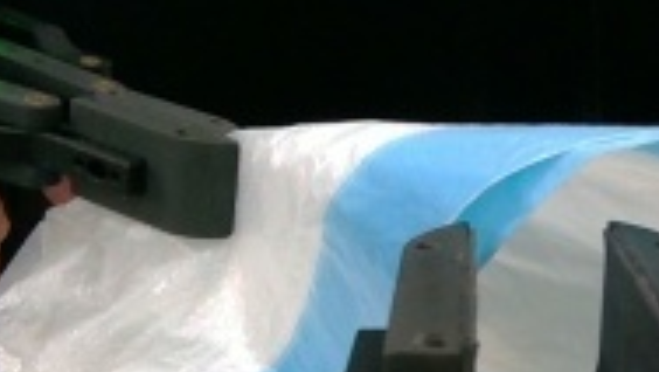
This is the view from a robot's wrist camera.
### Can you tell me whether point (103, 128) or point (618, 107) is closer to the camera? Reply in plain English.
From the camera's viewpoint, the closer of point (103, 128) and point (618, 107) is point (103, 128).

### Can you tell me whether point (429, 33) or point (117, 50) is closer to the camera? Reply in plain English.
From the camera's viewpoint, the closer of point (429, 33) and point (117, 50) is point (117, 50).

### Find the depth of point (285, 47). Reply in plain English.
The estimated depth of point (285, 47) from the camera is 1.36 meters.

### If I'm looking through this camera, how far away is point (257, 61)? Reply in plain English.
From the lens, point (257, 61) is about 1.35 meters away.

